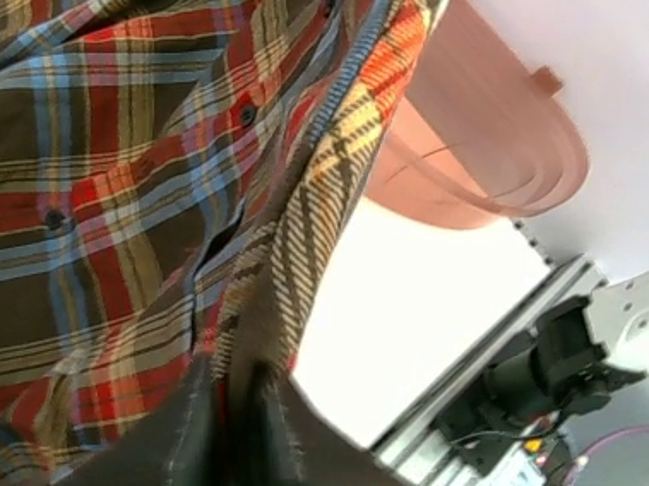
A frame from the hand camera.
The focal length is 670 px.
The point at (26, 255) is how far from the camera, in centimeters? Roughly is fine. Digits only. 41
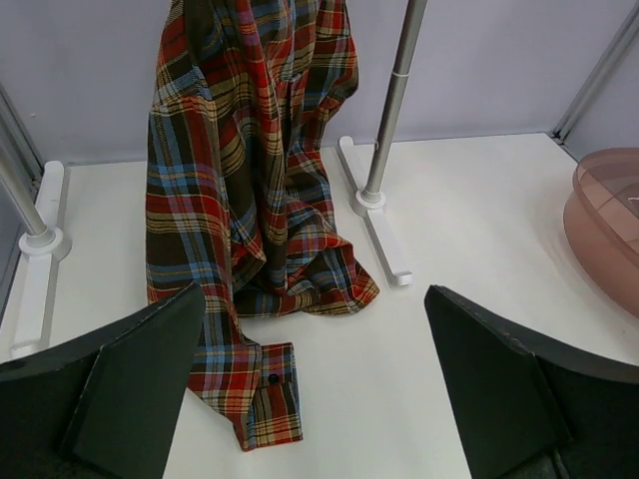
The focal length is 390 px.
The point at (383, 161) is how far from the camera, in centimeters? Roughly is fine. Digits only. 63
